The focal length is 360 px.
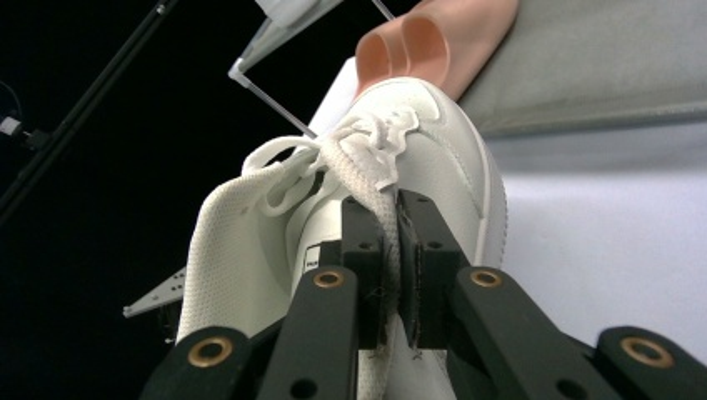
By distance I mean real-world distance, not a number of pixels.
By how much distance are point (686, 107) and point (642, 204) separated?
68 millimetres

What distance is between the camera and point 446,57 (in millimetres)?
417

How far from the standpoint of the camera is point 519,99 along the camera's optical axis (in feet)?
1.11

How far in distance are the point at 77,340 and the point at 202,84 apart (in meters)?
0.86

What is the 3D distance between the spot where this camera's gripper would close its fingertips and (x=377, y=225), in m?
0.02

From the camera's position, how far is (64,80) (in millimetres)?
986

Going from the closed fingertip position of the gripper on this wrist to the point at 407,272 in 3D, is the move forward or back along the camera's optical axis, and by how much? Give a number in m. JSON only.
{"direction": "back", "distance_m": 0.024}

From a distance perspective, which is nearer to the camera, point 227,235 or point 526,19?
point 227,235

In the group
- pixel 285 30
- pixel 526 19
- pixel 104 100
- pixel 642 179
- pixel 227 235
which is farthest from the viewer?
pixel 104 100

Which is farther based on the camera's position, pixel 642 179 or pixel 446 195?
pixel 642 179

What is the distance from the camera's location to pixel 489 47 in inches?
15.39

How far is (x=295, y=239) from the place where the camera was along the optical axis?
0.507 feet

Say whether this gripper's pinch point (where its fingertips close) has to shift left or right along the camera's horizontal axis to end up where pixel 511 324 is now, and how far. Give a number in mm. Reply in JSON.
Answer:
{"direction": "right", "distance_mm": 17}

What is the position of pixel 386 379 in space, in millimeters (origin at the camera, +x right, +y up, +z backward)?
(8, -42, -85)

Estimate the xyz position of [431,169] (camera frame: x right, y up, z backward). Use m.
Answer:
(0.034, 0.014, -0.157)

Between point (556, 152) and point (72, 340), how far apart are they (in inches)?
51.46

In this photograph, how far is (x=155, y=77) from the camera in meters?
1.10

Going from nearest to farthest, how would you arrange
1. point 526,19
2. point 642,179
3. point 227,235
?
point 227,235, point 642,179, point 526,19

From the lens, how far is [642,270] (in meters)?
0.21

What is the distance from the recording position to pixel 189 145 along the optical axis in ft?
3.89

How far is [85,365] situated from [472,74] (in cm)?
129.5

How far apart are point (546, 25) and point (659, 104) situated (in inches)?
6.46

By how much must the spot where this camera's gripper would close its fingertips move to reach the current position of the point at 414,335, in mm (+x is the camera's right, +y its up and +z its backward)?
(6, -23, 28)

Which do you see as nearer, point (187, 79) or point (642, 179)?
point (642, 179)

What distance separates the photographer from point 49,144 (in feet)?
3.16

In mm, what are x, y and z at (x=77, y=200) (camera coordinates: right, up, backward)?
(-780, 0, -1021)

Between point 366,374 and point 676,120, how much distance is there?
27.1 cm
